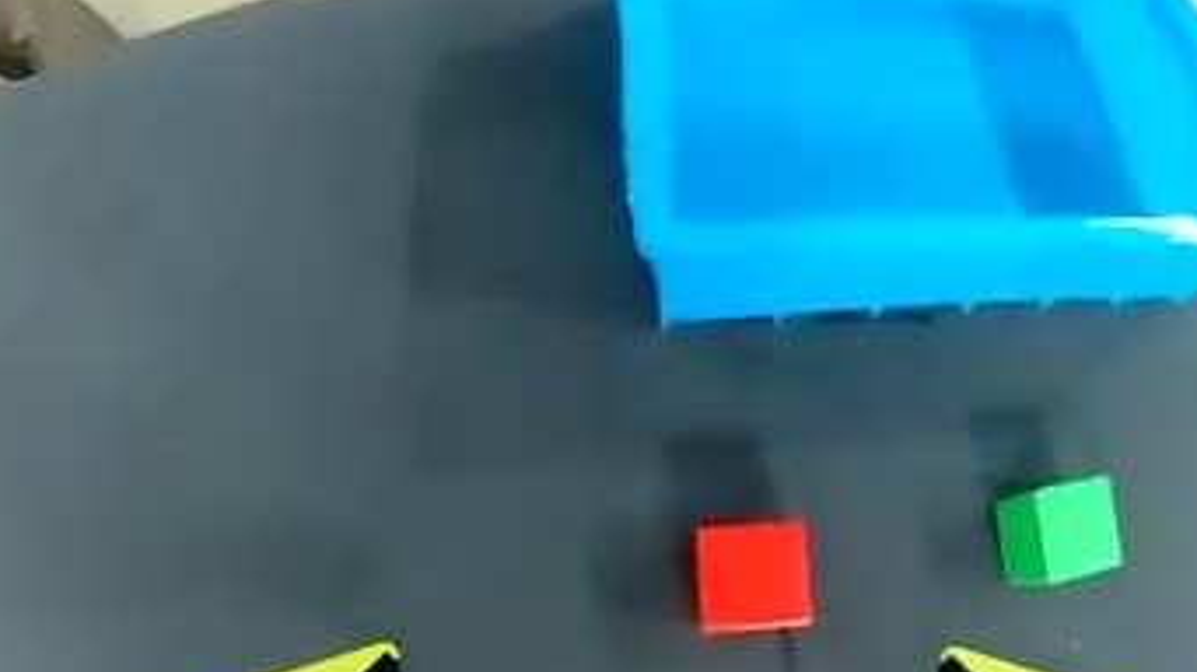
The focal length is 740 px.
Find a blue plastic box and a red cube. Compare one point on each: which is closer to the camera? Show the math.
Blue plastic box: pixel (925, 85), depth ~ 26.8 cm
Red cube: pixel (754, 568), depth ~ 19.6 cm
Depths: 19.6 < 26.8
Answer: red cube
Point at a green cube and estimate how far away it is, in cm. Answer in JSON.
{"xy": [1058, 530], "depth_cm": 19.9}
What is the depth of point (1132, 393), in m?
0.240
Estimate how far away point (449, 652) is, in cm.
21.3
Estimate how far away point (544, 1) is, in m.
0.283
